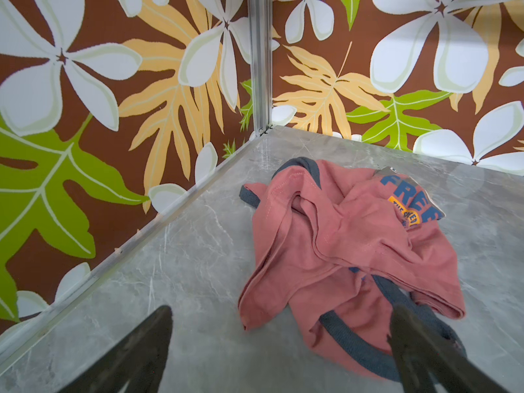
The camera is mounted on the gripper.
[INFO] the dusty rose-pink cloth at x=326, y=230 z distance from camera: 23 cm
